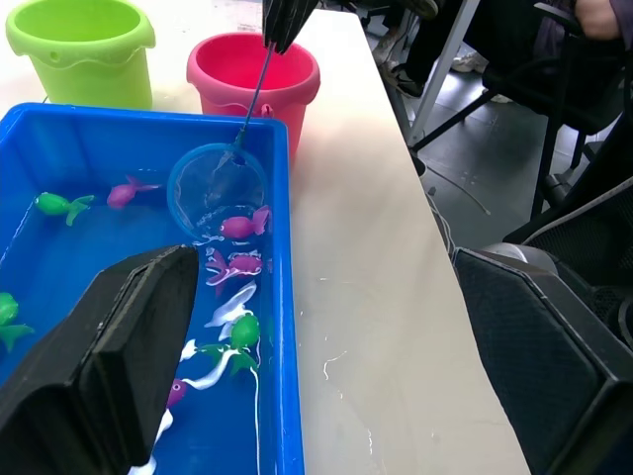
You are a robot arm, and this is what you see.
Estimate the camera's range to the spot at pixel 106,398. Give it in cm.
Around 5.8 centimetres.
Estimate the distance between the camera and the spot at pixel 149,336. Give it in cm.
Roughly 6.6 centimetres from the viewpoint.
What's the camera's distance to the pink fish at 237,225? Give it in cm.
The camera is 27.8 centimetres from the pink fish at 237,225.
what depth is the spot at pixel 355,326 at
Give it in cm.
Roughly 26.9 centimetres from the viewpoint.
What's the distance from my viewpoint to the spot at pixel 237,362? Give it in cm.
It's roughly 22.3 centimetres from the lens.
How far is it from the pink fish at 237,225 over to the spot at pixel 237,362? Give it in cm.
Just about 9.8 centimetres.
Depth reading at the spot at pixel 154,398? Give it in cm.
It's about 6.8 centimetres away.
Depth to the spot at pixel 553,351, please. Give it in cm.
6.2 centimetres, roughly.
